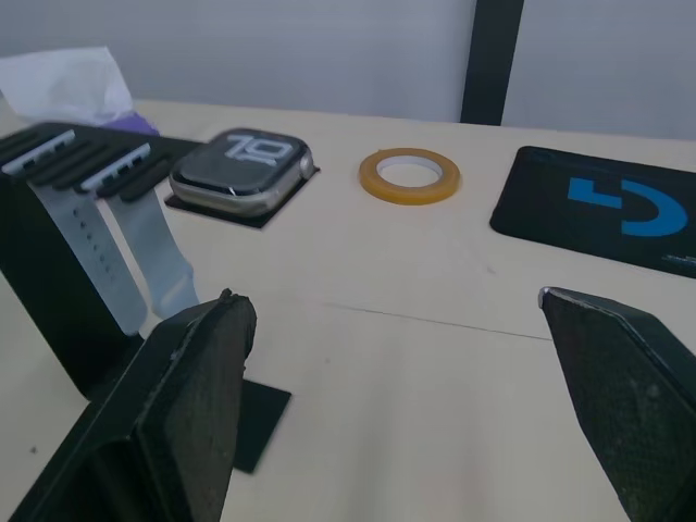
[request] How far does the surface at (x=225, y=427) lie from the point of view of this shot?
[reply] 0.077 m
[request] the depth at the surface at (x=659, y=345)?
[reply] 0.067 m
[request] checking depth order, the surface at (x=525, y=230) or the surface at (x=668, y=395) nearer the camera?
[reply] the surface at (x=668, y=395)
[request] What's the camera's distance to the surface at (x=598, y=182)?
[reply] 0.473 m
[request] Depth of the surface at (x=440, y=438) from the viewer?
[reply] 0.249 m
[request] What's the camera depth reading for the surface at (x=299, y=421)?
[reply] 0.260 m
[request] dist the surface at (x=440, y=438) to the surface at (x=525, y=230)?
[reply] 0.235 m
